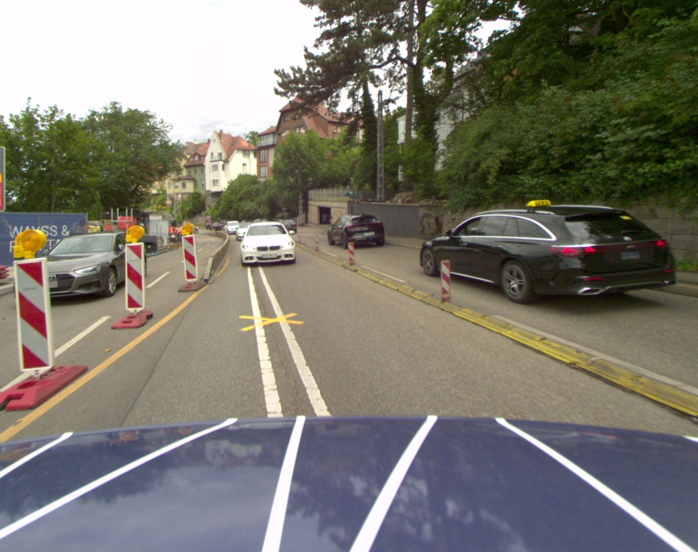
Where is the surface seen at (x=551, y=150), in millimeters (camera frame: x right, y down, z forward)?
(4964, -3173, 10040)

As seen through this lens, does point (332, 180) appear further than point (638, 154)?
Yes

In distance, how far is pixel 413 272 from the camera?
35.9 ft

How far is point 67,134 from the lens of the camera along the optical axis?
18.3 meters

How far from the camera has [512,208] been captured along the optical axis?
12.5 meters

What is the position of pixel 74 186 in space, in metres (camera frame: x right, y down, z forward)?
(-15.70, -5.01, 19.89)

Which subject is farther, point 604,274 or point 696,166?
point 696,166

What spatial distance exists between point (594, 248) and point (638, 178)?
439 centimetres

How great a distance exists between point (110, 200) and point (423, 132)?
2631 cm

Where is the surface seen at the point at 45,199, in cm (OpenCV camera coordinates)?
(-1514, -369, 1730)

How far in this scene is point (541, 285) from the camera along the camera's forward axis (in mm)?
5875

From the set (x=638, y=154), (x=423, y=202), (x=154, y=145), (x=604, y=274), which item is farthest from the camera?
(x=154, y=145)

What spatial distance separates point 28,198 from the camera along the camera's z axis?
57.6 feet

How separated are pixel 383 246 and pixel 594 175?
846 cm

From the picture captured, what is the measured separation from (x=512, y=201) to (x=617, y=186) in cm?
314

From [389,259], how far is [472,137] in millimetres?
4792

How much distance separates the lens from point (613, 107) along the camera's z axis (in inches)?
333

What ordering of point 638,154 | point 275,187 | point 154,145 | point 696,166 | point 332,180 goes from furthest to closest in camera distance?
1. point 275,187
2. point 332,180
3. point 154,145
4. point 638,154
5. point 696,166

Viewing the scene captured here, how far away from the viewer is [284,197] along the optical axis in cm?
4850

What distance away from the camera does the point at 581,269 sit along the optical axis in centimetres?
541

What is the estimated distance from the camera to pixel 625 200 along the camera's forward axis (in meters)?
9.10

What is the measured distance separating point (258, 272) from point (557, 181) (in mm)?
8750

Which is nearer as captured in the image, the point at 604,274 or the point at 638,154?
the point at 604,274
